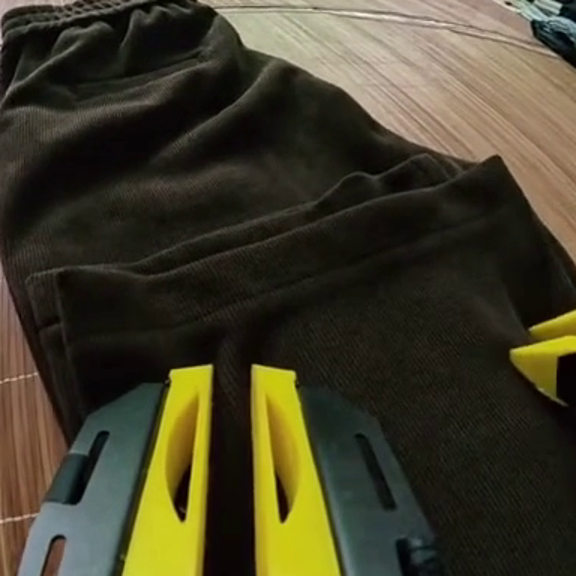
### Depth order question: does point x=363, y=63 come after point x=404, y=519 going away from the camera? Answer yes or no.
Yes.

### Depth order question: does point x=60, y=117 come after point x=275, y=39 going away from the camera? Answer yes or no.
No.

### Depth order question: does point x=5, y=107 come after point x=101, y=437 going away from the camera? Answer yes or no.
Yes.

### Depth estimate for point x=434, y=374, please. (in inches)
~7.0 inches.

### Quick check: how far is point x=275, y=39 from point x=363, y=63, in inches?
~4.1 inches.

